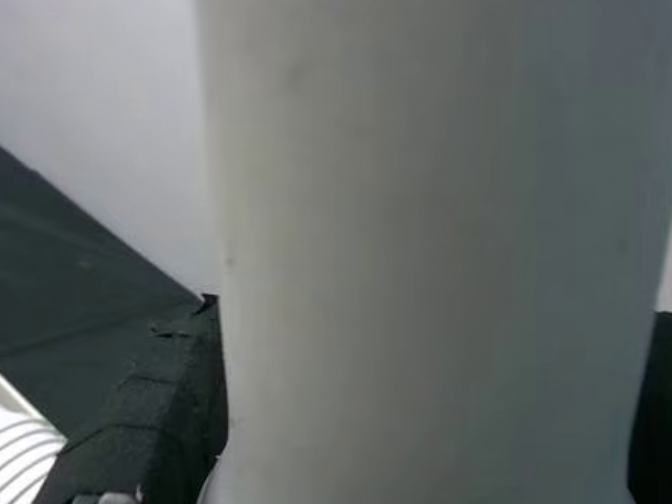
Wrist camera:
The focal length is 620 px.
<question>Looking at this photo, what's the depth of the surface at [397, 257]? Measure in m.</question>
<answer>0.054 meters.</answer>
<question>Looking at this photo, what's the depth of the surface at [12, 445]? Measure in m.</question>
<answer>0.187 meters.</answer>
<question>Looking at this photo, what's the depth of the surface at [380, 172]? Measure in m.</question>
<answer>0.051 meters.</answer>
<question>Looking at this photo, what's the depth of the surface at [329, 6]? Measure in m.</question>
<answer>0.048 meters.</answer>
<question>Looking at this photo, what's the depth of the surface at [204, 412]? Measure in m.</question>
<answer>0.071 meters.</answer>
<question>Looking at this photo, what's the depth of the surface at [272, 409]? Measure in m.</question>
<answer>0.058 meters.</answer>
